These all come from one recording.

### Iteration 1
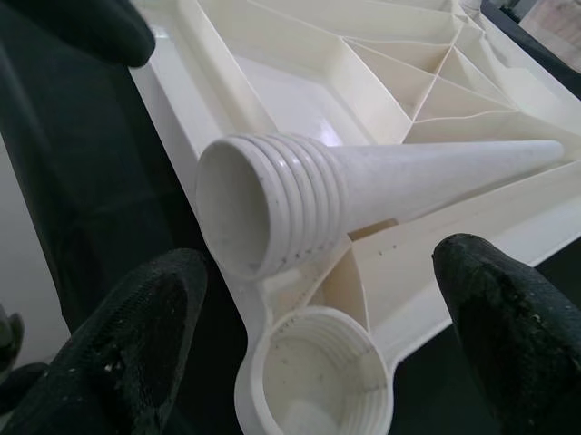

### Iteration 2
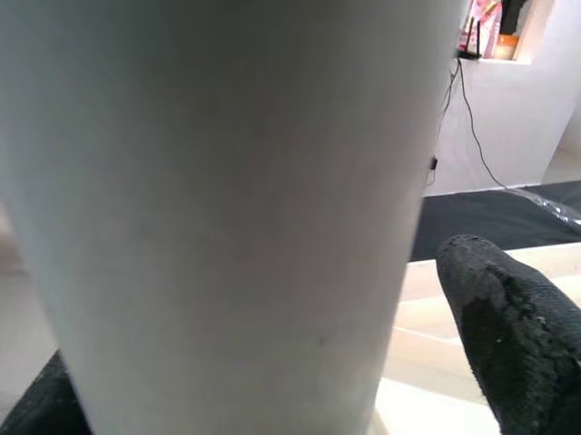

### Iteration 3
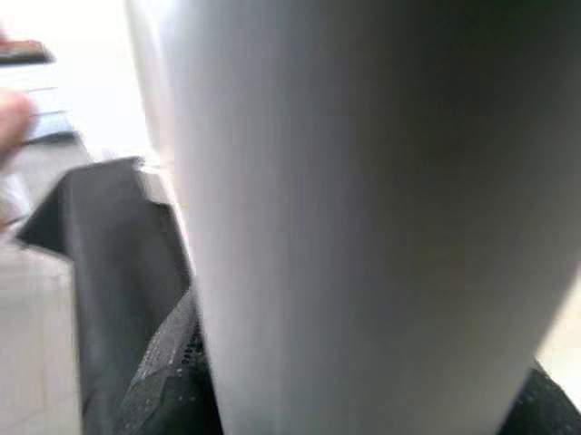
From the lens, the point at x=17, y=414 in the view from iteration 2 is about 6.2cm away.
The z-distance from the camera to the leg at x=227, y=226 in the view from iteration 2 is 4.6cm.
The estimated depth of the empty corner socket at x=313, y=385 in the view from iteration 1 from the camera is 15.2cm.
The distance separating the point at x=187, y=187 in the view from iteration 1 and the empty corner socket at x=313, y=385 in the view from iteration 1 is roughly 12.1cm.
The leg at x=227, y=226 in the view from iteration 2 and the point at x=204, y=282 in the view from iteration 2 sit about 0.9cm from each other.
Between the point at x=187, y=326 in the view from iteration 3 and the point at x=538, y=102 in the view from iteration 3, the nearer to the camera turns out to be the point at x=538, y=102 in the view from iteration 3.
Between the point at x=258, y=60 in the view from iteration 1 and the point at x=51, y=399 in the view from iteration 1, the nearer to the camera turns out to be the point at x=51, y=399 in the view from iteration 1.
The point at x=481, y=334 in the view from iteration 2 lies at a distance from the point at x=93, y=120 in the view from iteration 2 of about 7.6cm.
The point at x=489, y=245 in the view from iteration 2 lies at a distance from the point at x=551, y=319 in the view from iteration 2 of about 3.1cm.
